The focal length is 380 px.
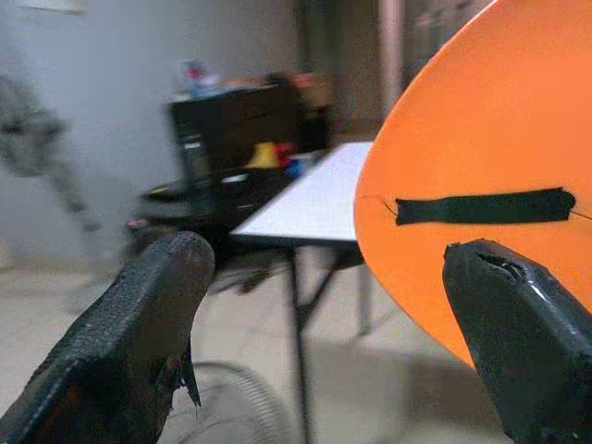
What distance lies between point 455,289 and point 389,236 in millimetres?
104

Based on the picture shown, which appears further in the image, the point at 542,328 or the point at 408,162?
the point at 408,162

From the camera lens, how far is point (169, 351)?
7.4 cm

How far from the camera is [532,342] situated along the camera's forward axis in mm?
66

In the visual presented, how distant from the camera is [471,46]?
0.177 meters

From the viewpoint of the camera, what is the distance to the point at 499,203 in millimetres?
179

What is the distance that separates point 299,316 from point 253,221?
0.682 ft

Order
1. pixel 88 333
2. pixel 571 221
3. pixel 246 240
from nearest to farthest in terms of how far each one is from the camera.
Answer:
pixel 88 333
pixel 571 221
pixel 246 240

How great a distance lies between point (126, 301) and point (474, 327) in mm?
73

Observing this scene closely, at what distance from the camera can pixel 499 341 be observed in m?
0.076

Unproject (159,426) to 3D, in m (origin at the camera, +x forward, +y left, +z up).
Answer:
(0.071, 0.026, -0.039)

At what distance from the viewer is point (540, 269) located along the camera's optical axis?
2.88 inches

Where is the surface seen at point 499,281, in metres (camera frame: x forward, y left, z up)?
(0.075, -0.041, -0.012)

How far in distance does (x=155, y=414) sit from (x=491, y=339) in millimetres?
68

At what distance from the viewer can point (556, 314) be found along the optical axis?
2.50 inches

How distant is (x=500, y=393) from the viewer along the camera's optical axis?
0.074 meters

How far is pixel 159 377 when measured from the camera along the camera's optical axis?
7.0 cm

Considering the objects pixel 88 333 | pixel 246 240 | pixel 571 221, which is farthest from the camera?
pixel 246 240

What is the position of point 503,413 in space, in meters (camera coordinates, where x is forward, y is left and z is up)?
(0.073, -0.040, -0.038)

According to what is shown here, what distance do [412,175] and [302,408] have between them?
2.225ft

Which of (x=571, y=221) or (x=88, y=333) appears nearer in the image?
(x=88, y=333)

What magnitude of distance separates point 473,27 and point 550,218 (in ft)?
0.310

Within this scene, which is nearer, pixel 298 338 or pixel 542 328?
pixel 542 328
